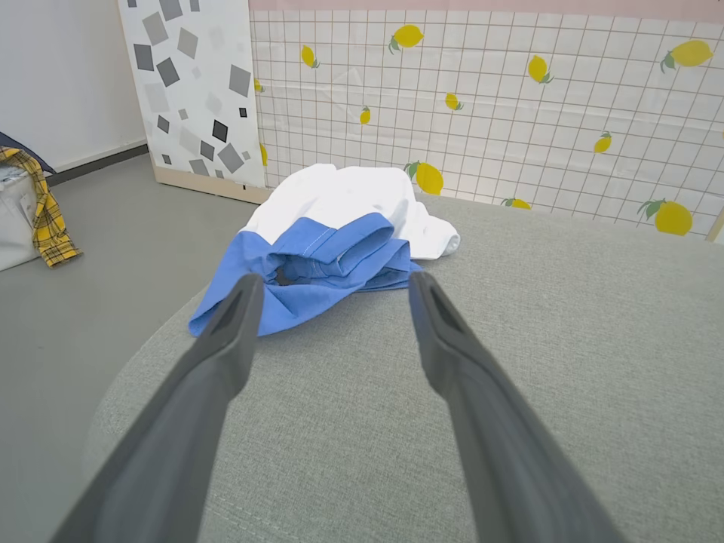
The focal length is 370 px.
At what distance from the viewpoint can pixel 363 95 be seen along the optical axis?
1.008 metres

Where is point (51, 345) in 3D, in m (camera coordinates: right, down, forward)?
(-0.691, 0.168, 0.741)

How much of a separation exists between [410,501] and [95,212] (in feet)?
4.857

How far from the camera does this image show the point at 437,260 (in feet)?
1.332

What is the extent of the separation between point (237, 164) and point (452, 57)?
0.765 metres

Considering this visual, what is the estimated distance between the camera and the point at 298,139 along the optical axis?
44.89 inches

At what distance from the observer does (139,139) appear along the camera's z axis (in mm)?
1684

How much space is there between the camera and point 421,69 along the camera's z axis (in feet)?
3.060

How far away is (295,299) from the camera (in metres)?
0.303

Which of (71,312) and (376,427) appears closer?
(376,427)

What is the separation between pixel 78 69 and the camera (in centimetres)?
133.3

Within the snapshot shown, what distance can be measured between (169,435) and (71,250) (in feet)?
3.976

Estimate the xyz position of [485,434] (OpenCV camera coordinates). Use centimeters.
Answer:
(2.2, 2.9, 6.9)

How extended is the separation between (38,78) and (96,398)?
135.1cm

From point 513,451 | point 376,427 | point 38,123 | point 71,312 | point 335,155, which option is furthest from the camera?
point 38,123

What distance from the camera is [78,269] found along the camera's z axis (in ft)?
3.170

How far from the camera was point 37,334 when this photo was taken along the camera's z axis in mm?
762

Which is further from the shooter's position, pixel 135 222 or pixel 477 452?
pixel 135 222

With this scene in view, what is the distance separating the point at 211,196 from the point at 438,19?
978 millimetres

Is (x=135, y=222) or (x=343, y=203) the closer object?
(x=343, y=203)

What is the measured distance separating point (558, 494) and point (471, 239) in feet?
1.349

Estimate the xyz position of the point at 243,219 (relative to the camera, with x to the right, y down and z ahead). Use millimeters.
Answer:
(-408, -180, 1228)

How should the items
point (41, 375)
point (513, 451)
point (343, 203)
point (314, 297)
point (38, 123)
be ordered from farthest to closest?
point (38, 123)
point (41, 375)
point (343, 203)
point (314, 297)
point (513, 451)
